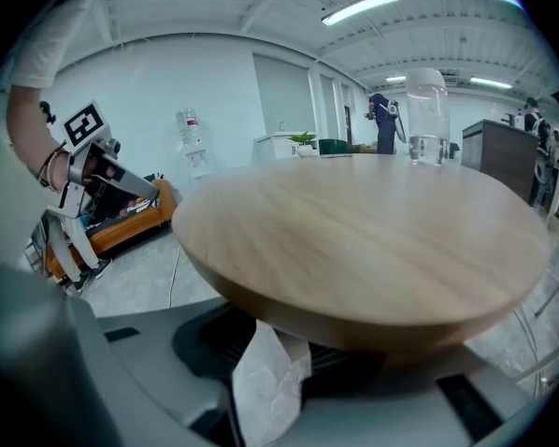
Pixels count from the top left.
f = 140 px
Measured from the camera, point (318, 142) sits behind point (205, 131) by 0.7 metres.
Between point (259, 111) and point (193, 117), the one more in the foreground is point (193, 117).
Between point (242, 116) and point (200, 116), the more distant from the lens is point (242, 116).
The range from the camera to point (258, 349) is 0.3 metres.
